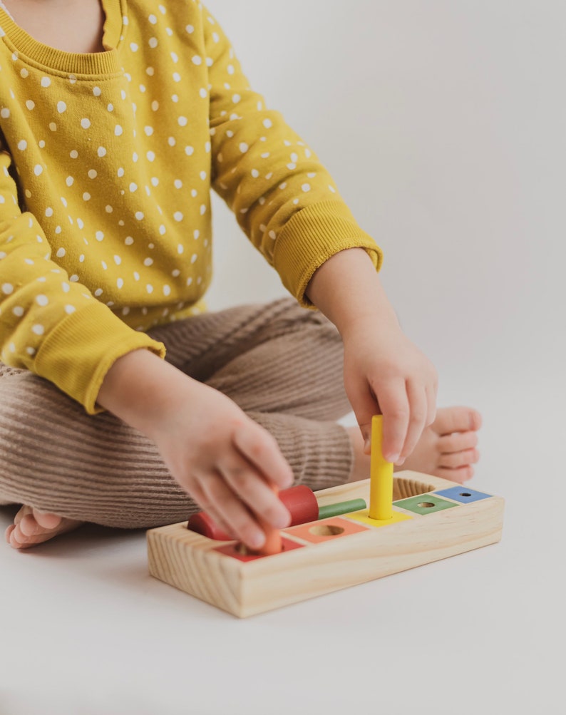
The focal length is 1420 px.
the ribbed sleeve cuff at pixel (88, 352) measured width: 0.062 m
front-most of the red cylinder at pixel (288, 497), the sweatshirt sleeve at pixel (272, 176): the red cylinder
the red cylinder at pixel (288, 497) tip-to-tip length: 0.087 m
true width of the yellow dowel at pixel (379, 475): 0.015 m
